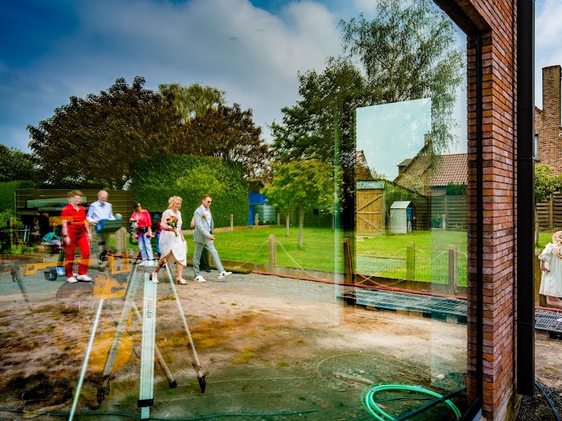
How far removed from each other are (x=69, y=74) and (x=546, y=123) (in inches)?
771

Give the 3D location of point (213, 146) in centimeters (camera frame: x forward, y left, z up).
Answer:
(297, 51, 49)

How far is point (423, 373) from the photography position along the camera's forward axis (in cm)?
327

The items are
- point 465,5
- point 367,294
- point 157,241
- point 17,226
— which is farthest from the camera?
point 367,294

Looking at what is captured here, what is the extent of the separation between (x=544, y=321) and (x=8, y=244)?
5.79 metres

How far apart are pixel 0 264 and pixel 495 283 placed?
9.50 ft

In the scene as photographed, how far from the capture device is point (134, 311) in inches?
133

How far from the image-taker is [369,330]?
14.6 ft

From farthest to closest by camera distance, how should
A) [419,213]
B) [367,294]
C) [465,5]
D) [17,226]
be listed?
[367,294], [419,213], [465,5], [17,226]

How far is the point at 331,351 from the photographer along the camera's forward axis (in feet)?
12.2

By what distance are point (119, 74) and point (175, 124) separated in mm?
516

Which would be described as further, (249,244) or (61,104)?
(249,244)

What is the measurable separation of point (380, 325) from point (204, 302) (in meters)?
2.12

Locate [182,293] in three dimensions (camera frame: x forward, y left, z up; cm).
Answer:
(406, 103, -87)

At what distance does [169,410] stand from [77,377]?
2.18 feet

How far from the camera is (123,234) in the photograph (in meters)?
2.54

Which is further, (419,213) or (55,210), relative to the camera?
(419,213)

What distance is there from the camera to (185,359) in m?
3.03

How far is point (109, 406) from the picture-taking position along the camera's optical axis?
2.29 metres

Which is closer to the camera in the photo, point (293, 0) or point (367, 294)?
point (293, 0)

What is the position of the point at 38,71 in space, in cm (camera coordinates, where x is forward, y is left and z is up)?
(178, 110, 63)

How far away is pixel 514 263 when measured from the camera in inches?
118

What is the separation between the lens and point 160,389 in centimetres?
257
